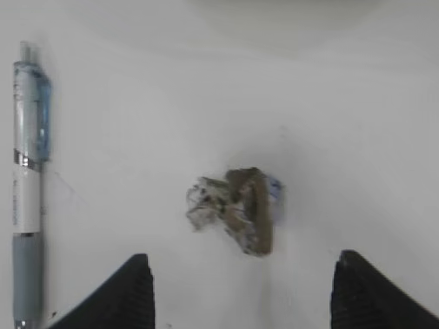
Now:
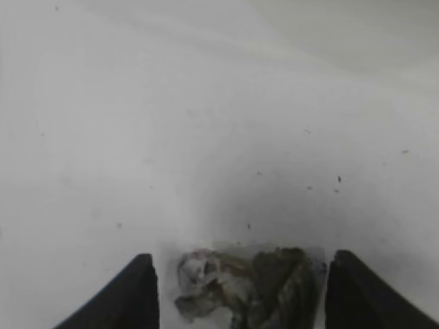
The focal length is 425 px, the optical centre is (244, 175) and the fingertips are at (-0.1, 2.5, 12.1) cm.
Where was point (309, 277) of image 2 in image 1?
[261, 183]
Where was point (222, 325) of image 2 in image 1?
[219, 230]
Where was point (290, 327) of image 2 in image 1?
[250, 208]
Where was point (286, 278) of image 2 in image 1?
[245, 181]
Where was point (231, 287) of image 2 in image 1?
[214, 192]
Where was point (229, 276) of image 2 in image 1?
[213, 187]
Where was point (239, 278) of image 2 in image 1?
[219, 187]
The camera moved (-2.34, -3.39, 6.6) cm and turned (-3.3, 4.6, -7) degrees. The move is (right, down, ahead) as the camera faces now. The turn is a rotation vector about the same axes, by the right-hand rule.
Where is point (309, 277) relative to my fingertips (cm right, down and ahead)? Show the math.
In image 1: (261, 183)
Lens distortion: small
With the camera's turn undone = (261, 183) rotated by (3.3, -4.6, 7) degrees = (227, 158)
Disparity in y = 158 - 277 = -119 px
Pixels from centre = 158 - 175 = -17 px
Depth = (focal length * move down - pixels from centre * move ahead) / disparity = (425 * (-3.39) - (-17) * 6.6) / (-119) = (-1440.75 - (-112.2)) / (-119) = -1328.55 / (-119) = 11.2 cm
Right of the camera = (x - centre x) * depth / focal length = (309 - 244) * 11.2 / 425 = 1.7 cm
Down from the camera = (y - centre y) * depth / focal length = (277 - 175) * 11.2 / 425 = 2.7 cm
From the fingertips = (right, down, depth) - fingertips = (1.7, 2.7, 11.2) - (-0.1, 2.5, 12.1) = (1.8, 0.2, -0.9) cm
Between the fingers? yes
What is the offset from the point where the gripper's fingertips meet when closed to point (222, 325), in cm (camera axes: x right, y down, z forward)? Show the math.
In image 1: (219, 230)
Lens distortion: small
With the camera's turn undone = (219, 230) rotated by (3.3, -4.6, 7) degrees = (180, 200)
Disparity in y = 200 - 325 = -125 px
Pixels from centre = 200 - 175 = 25 px
Depth = (focal length * move down - pixels from centre * move ahead) / disparity = (425 * (-3.39) - 25 * 6.6) / (-125) = (-1440.75 - 165) / (-125) = -1605.75 / (-125) = 12.8 cm
Right of the camera = (x - centre x) * depth / focal length = (222 - 244) * 12.8 / 425 = -0.7 cm
Down from the camera = (y - centre y) * depth / focal length = (325 - 175) * 12.8 / 425 = 4.5 cm
From the fingertips = (right, down, depth) - fingertips = (-0.7, 4.5, 12.8) - (-0.1, 2.5, 12.1) = (-0.6, 2.0, 0.7) cm
Between the fingers? no
